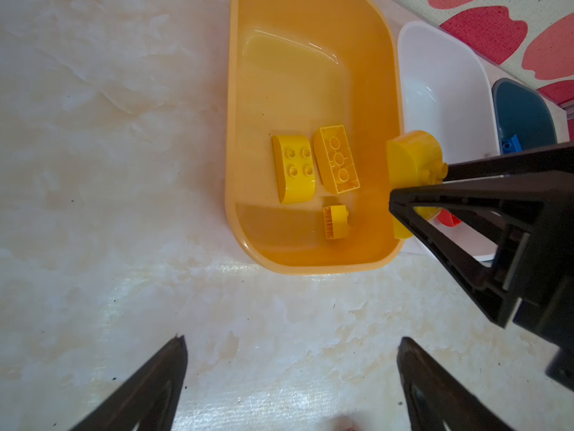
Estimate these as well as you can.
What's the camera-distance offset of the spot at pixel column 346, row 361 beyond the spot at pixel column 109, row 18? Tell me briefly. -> Just about 0.050 metres.
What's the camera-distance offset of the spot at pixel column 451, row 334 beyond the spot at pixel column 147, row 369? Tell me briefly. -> Just about 0.237 metres.
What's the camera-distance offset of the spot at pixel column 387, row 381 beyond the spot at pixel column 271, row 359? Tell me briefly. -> Just about 0.046 metres.
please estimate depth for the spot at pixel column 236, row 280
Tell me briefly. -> Roughly 0.217 metres from the viewpoint.
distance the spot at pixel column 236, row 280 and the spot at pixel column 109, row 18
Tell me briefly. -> Straight line: 0.232 metres.
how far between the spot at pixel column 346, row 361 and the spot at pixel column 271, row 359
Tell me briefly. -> roughly 0.083 metres
